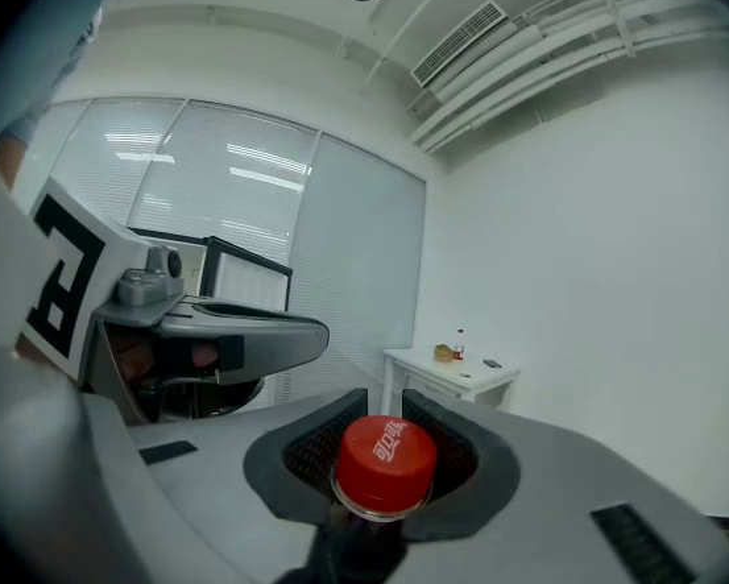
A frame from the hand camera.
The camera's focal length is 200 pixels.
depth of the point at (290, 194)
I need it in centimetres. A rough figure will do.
125cm.
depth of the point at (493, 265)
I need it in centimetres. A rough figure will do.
132cm.
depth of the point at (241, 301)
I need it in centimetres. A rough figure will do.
65cm.
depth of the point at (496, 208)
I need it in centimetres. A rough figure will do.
133cm.
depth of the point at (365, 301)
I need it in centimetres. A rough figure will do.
149cm.
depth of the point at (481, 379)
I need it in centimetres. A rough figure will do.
86cm.
